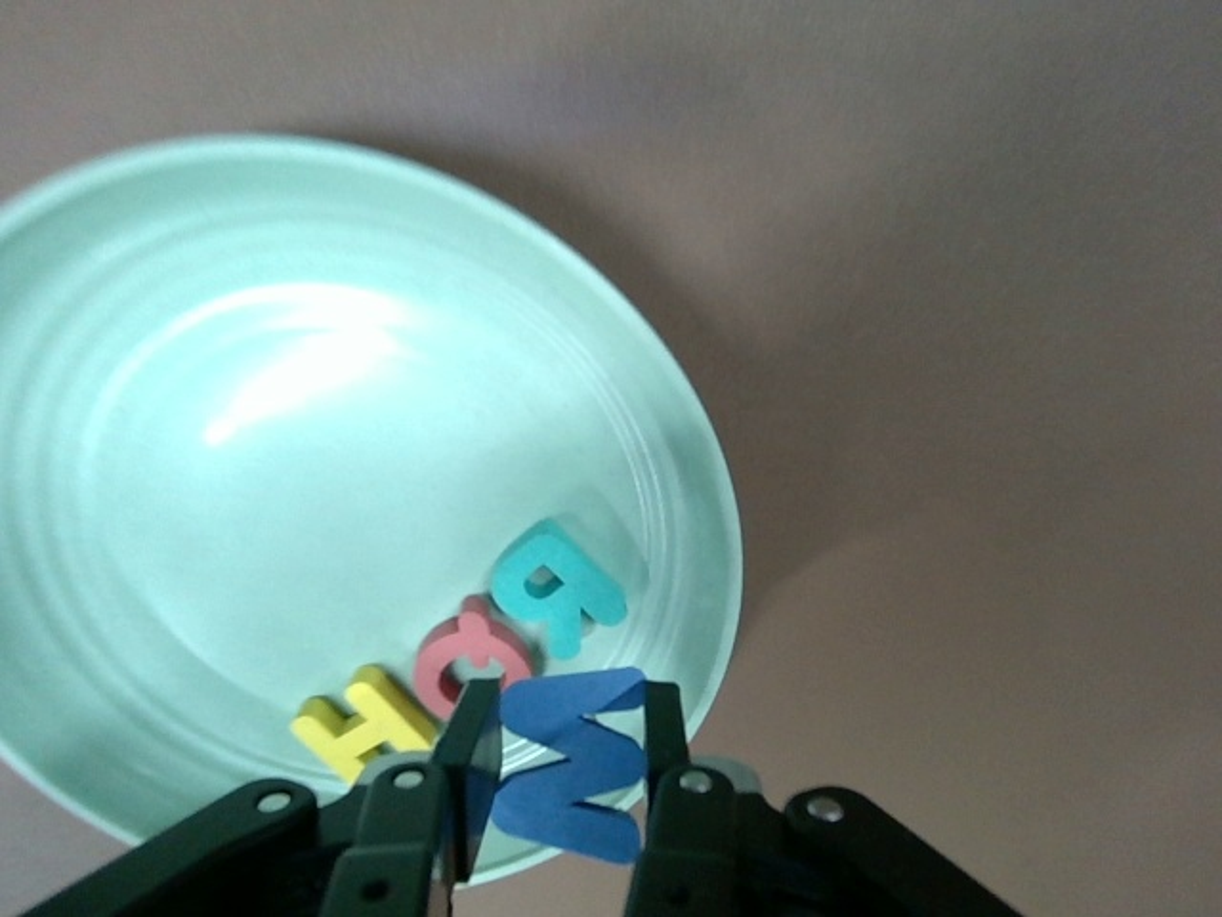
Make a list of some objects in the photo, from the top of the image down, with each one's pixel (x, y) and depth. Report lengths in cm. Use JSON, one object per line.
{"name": "mint green plate", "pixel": [272, 409], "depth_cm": 18.4}
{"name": "yellow letter H", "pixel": [382, 715], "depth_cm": 20.6}

